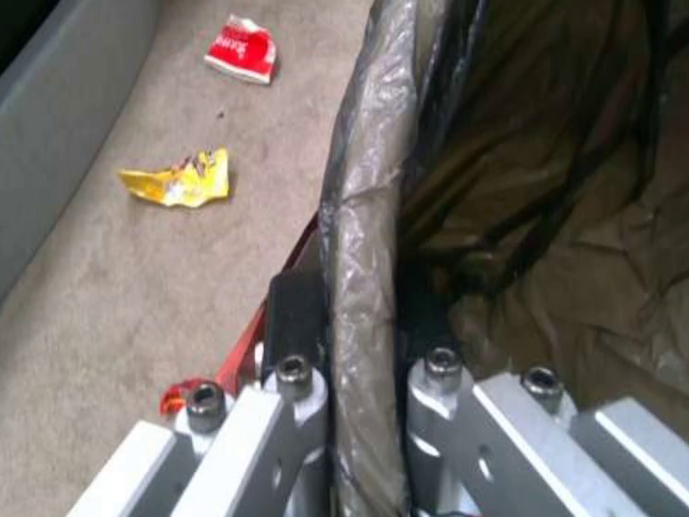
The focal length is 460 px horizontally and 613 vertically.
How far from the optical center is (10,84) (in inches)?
27.05

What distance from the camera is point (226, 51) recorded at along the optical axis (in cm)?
101.8

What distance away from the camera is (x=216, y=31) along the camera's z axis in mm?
1115

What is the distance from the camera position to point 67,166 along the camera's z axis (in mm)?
822

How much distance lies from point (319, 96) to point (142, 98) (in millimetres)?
405

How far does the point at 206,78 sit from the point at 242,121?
159 millimetres

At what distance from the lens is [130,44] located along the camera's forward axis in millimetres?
986

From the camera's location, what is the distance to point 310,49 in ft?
3.41

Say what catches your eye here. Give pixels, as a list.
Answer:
- bagged wall (365,278)

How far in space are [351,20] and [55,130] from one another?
0.66 metres

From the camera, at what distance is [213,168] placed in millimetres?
846

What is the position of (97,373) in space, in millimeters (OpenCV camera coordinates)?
(-384, 135, 689)

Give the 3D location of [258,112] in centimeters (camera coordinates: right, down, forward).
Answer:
(-17.9, -22.7, 94.5)

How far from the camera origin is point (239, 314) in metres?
0.73

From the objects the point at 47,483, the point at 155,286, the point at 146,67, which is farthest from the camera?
the point at 146,67

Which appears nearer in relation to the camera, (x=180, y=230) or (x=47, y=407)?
(x=47, y=407)

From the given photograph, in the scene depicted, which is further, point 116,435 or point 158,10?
point 158,10

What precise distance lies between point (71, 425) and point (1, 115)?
377 millimetres
